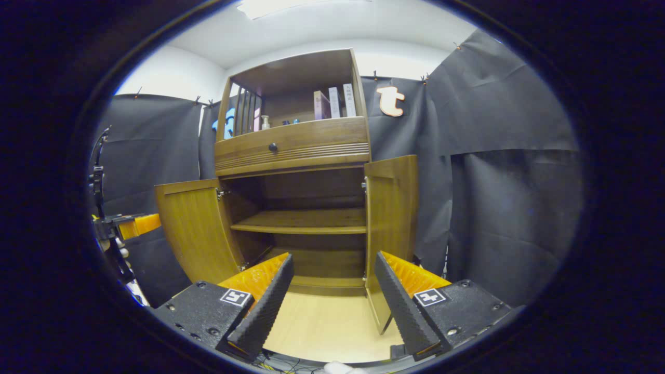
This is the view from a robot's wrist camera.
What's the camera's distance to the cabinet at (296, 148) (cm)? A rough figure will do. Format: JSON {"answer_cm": 48}
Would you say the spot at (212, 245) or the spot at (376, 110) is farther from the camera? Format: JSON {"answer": "spot at (376, 110)"}
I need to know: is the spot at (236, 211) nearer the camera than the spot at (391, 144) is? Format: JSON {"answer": true}
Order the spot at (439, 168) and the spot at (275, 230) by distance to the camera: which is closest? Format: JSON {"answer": "spot at (275, 230)"}
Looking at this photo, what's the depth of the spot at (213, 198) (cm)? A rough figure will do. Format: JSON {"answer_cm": 51}
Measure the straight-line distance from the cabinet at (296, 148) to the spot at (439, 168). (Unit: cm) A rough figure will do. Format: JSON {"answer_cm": 97}
